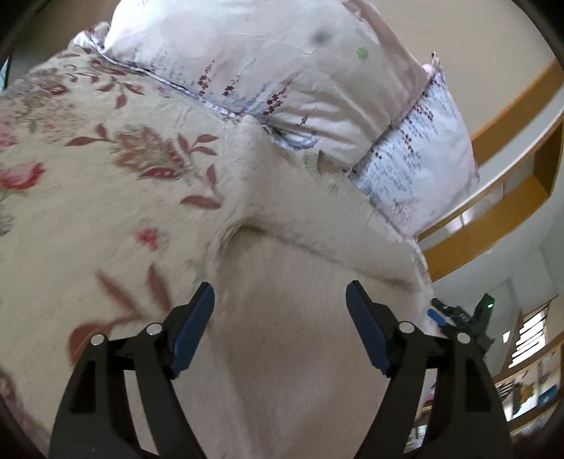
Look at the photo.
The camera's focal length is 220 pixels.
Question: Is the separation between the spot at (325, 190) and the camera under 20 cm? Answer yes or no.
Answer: no

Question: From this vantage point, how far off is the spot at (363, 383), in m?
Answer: It's about 0.178 m away.

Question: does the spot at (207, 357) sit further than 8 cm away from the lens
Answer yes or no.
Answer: yes

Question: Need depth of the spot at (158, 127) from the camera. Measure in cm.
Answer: Its depth is about 18.2 cm.

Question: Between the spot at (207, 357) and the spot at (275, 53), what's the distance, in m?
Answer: It comes to 0.315 m.

